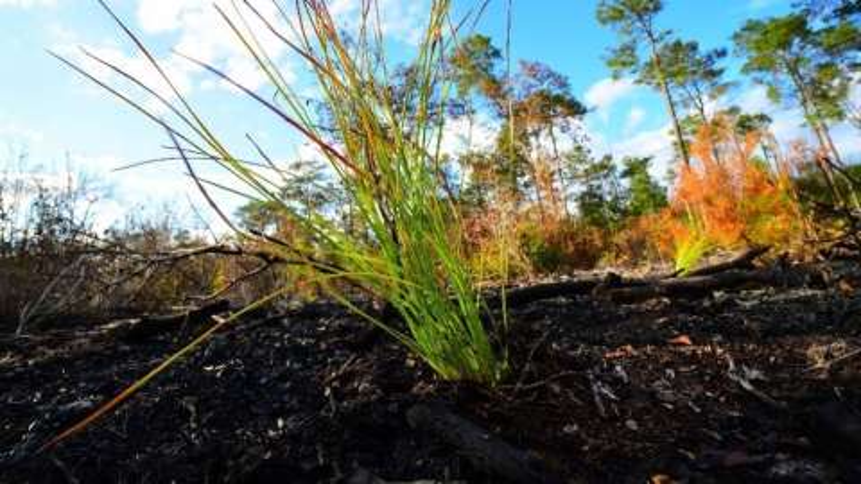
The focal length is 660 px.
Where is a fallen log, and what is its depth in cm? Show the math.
Position in the image: (693, 285)
Edge pixels: (598, 294), (779, 275)
Span in pixels = sqrt((779 - 598)^2 + (294 - 275)^2) = 182 px
Real span: about 109.9 cm
Distance = focal length * real span / span in pixels = 660 * 109.9 / 182 = 398.5 cm
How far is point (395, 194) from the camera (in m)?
2.768
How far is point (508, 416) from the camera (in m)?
2.783
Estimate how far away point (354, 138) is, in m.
2.885
